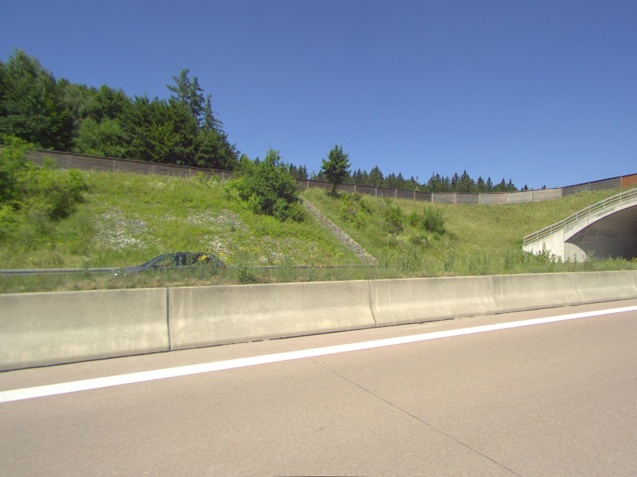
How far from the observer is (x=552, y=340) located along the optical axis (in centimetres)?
614

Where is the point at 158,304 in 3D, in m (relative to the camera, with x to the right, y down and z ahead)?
(-2.21, 0.88, 5.42)

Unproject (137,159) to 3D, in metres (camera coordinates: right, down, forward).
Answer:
(-20.31, -8.51, 44.20)

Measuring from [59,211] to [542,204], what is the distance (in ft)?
199

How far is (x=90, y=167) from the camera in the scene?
40.4 m

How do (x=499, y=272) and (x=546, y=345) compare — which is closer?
(x=546, y=345)

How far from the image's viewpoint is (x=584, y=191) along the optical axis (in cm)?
5615

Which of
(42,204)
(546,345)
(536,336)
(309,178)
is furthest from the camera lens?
(309,178)

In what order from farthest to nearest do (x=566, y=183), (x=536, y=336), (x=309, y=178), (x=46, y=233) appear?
(x=566, y=183), (x=309, y=178), (x=46, y=233), (x=536, y=336)

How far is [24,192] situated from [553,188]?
6814 cm

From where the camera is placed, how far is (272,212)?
39564 mm

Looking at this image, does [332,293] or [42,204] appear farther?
[42,204]

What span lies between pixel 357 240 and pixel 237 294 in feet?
112

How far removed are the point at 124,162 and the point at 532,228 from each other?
51684 millimetres

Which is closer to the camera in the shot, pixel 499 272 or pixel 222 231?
pixel 499 272

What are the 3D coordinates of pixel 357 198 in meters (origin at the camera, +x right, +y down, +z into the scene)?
(5.01, -4.87, 50.10)

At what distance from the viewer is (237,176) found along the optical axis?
42.2 meters

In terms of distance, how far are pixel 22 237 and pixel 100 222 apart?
6.22 metres

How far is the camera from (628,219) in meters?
54.9

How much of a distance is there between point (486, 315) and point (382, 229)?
3361 cm

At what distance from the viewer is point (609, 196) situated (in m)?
52.1

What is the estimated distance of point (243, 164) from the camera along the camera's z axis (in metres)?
43.9

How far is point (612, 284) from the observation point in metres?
11.8
